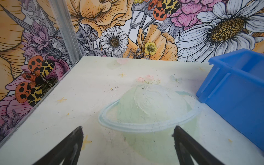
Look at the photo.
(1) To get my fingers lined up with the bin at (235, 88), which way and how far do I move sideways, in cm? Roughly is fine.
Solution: Looks like 22 cm to the right.
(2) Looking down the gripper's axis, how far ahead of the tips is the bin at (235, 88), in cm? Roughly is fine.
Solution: Estimated 10 cm.
